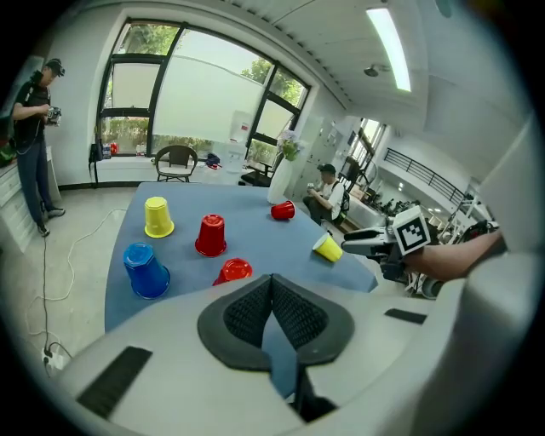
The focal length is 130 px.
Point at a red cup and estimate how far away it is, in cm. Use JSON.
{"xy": [210, 244], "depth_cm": 26.1}
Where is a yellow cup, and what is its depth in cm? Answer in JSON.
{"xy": [159, 226], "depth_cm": 24.2}
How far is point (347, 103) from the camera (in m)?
2.428
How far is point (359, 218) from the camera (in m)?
3.029
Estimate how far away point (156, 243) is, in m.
0.234
